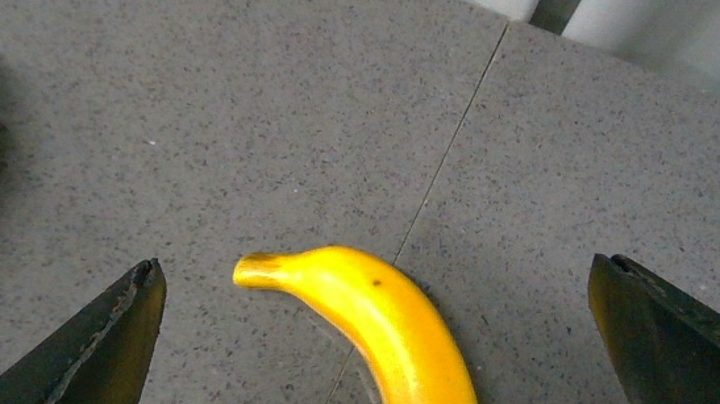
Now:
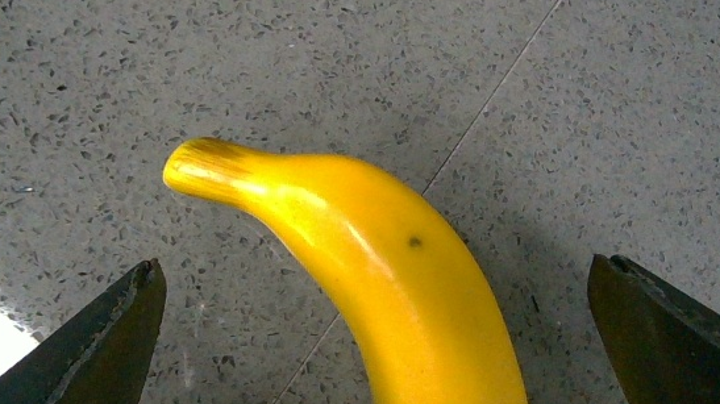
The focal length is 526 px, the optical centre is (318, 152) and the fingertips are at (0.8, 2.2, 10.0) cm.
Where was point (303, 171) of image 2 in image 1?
[309, 258]
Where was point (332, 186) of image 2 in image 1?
[326, 262]
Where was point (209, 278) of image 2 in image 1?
[270, 338]
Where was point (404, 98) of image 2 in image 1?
[371, 206]
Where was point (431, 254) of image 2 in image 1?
[387, 288]
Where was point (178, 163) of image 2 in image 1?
[240, 269]
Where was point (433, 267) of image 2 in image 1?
[390, 295]
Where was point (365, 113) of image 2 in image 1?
[347, 221]
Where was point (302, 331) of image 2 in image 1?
[332, 361]
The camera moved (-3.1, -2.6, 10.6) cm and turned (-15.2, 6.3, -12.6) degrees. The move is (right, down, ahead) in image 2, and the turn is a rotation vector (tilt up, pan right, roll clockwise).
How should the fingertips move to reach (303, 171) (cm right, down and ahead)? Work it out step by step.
Same point in image 1: (309, 258)
Lens distortion: small
With the camera's turn undone = (309, 258) rotated by (15.2, -6.3, 12.6) degrees = (244, 107)
Parallax in y = 107 − 171 = -64 px
Pixels from centre = 107 − 152 = -45 px
Depth = (focal length × move down − pixels from centre × move ahead) ÷ parallax = (526 × (-2.6) − (-45) × 10.6) ÷ (-64) = (-1367.6 − (-477)) ÷ (-64) = -890.6 ÷ (-64) = 13.9 cm
Right of the camera = (x − centre x) × depth ÷ focal length = (303 − 318) × 13.9 ÷ 526 = -0.4 cm
Down from the camera = (y − centre y) × depth ÷ focal length = (171 − 152) × 13.9 ÷ 526 = 0.5 cm
Offset = (right, down, depth) − fingertips = (-0.4, 0.5, 13.9) − (0.8, 2.2, 10.0) = (-1.2, -1.7, 3.9) cm
Is that point where the fingertips would close? no
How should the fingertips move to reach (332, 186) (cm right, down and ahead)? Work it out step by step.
Same point in image 1: (326, 262)
Lens distortion: small
With the camera's turn undone = (326, 262) rotated by (15.2, -6.3, 12.6) degrees = (260, 115)
Parallax in x = 260 − 332 = -72 px
Pixels from centre = 260 − 318 = -58 px
Depth = (focal length × move right − pixels from centre × move ahead) ÷ parallax = (526 × (-3.1) − (-58) × 10.6) ÷ (-72) = (-1630.6 − (-614.8)) ÷ (-72) = -1015.8 ÷ (-72) = 14.1 cm
Right of the camera = (x − centre x) × depth ÷ focal length = (332 − 318) × 14.1 ÷ 526 = 0.4 cm
Down from the camera = (y − centre y) × depth ÷ focal length = (186 − 152) × 14.1 ÷ 526 = 0.9 cm
Offset = (right, down, depth) − fingertips = (0.4, 0.9, 14.1) − (0.8, 2.2, 10.0) = (-0.4, -1.3, 4.1) cm
Is that point where the fingertips would close? no
